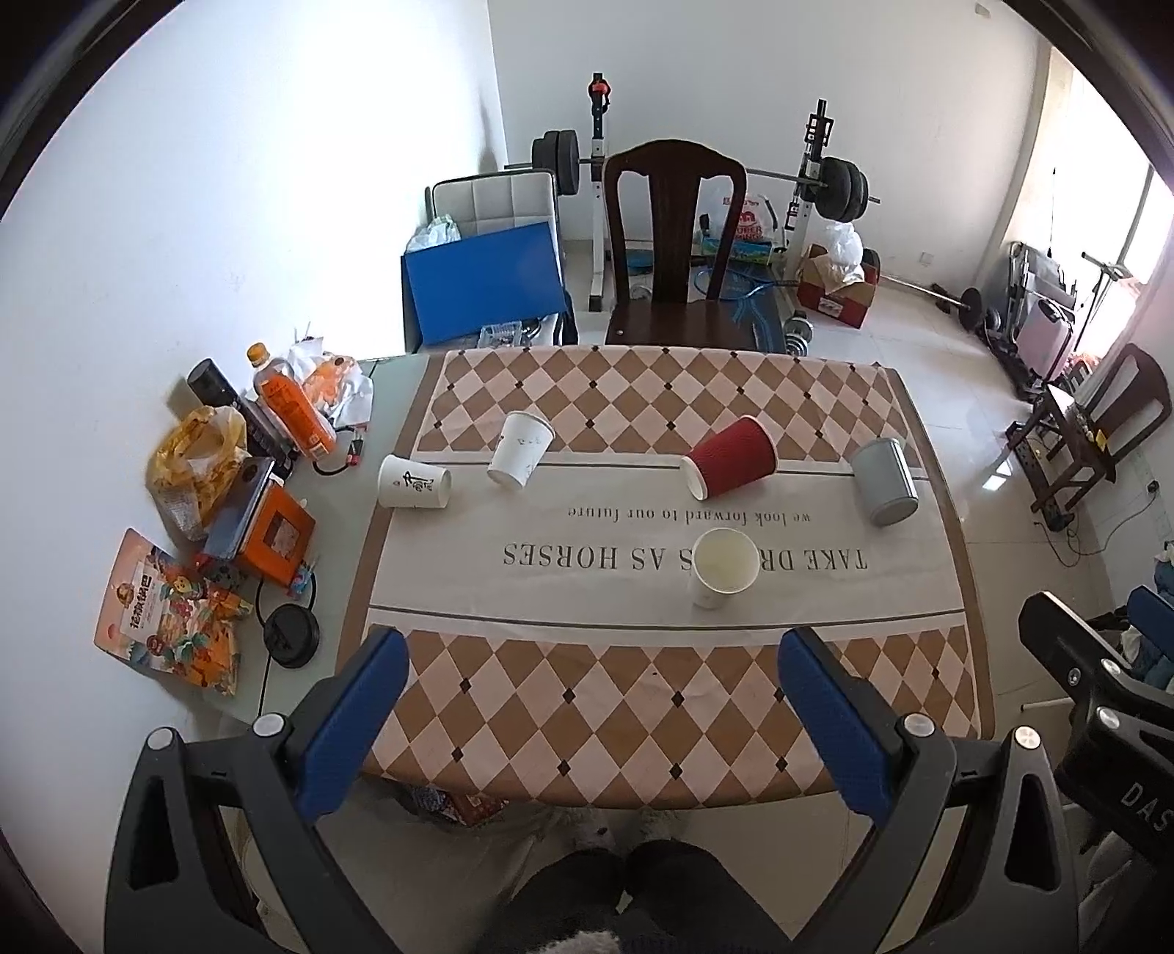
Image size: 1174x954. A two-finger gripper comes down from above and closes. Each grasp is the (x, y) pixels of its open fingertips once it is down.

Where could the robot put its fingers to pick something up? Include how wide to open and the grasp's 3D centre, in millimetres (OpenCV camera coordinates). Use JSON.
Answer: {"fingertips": [[683, 553], [753, 593]], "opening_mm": 90, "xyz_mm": [141, 83, 478]}

